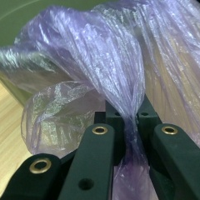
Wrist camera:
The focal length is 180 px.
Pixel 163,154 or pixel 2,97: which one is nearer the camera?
Pixel 163,154 is in front.

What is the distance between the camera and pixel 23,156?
I'd estimate 28.7cm.

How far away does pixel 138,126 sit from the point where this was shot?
Pixel 138,126 sits about 8.6cm away.

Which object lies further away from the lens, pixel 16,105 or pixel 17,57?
Pixel 16,105 lies farther out.

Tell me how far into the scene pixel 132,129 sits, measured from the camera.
It's 8.8cm away.

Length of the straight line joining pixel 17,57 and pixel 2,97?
Around 30.6cm.

